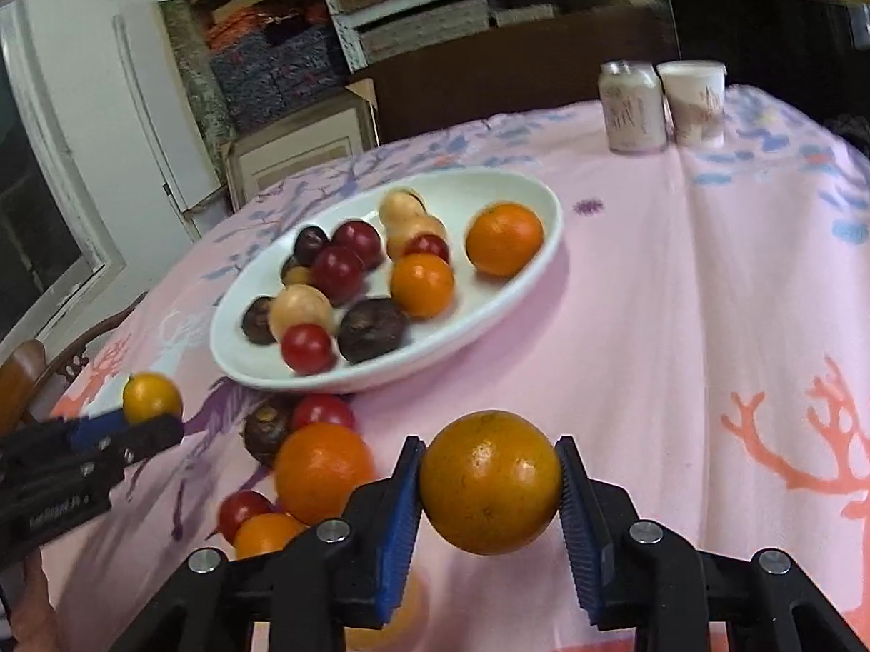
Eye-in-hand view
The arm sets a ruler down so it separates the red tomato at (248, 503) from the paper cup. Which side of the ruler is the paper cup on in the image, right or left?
right
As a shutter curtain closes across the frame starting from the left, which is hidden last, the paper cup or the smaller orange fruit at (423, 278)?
the paper cup
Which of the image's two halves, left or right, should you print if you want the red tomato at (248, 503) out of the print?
right
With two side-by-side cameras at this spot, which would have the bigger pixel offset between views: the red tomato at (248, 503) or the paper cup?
the red tomato
